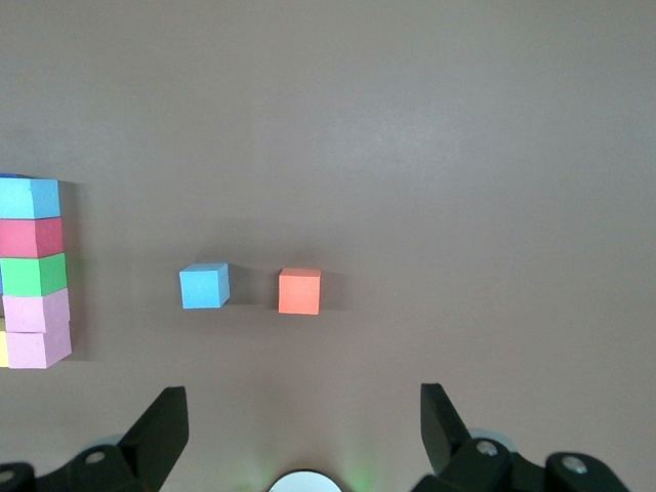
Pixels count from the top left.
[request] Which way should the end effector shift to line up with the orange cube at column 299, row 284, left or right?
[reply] Left
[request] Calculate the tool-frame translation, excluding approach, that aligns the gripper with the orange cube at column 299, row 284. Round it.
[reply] 3 cm left; 5 cm down
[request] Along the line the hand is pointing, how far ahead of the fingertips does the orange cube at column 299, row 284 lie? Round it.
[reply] 44 cm
